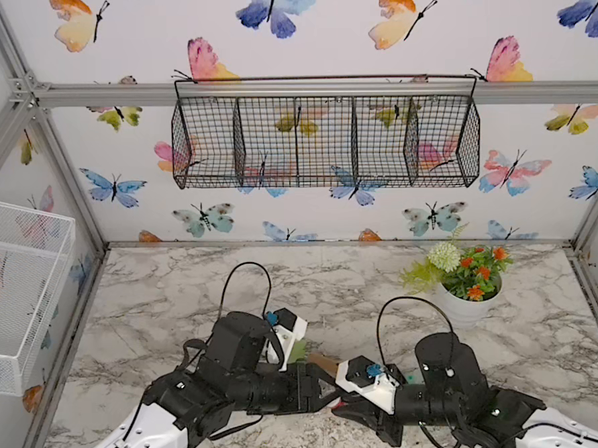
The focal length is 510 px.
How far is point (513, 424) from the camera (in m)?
0.576
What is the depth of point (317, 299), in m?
1.136
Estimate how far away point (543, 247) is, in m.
1.236
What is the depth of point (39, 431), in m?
0.980
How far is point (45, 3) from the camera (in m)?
0.844
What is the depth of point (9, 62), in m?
0.887
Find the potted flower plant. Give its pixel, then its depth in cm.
(464, 280), 99.5 cm
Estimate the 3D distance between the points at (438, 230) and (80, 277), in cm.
87.5
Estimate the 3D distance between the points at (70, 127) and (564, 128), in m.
1.009
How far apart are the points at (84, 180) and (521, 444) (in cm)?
102.0
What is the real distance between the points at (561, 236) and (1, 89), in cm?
125.8
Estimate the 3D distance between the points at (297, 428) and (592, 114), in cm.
84.9
